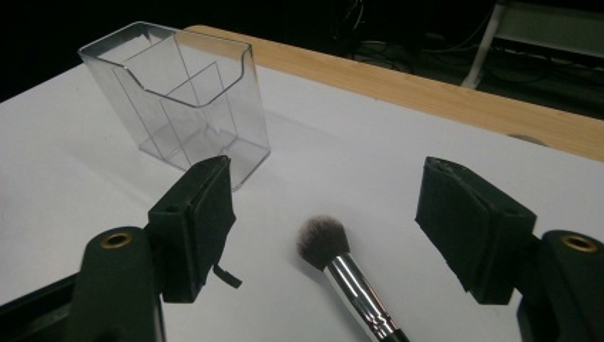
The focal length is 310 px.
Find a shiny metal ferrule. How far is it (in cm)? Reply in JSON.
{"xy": [351, 285], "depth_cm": 17.7}
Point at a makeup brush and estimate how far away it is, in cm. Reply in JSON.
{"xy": [324, 248], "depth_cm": 19.1}
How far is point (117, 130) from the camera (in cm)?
32.6
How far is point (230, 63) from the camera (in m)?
0.235
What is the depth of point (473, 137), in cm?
27.9
